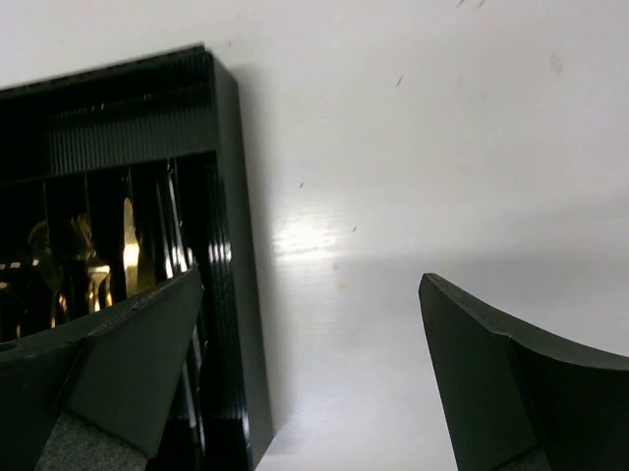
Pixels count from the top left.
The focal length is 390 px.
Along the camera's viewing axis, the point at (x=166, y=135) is 34.5 cm out.
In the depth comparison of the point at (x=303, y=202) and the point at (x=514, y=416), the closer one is the point at (x=514, y=416).
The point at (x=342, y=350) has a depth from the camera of 31.6 cm.
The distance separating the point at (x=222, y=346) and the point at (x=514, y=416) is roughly 28.5 cm.
